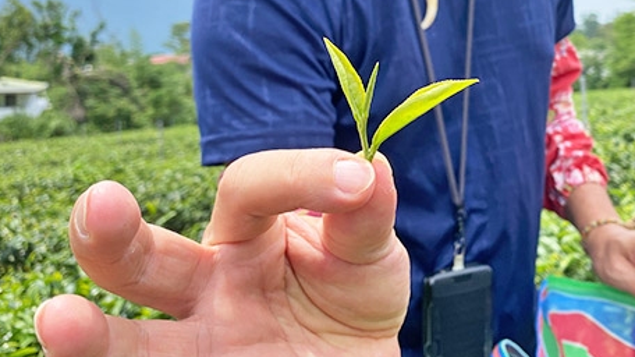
The black lanyard at (426, 56) lies at roughly 94.6 cm from the camera.
The picture puts the black electronic device at (457, 349) at a depth of 98.4 cm.
The floral sleeve at (567, 135) appears at a camera distance of 117.5 cm.
